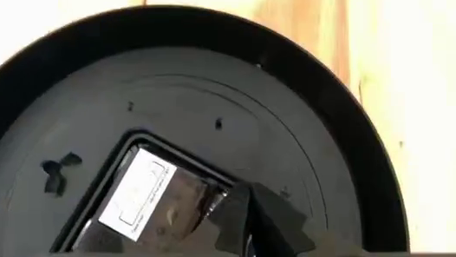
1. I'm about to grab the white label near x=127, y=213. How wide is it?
2.1cm
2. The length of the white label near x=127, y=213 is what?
3.9cm
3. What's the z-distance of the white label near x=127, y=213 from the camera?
13.0cm
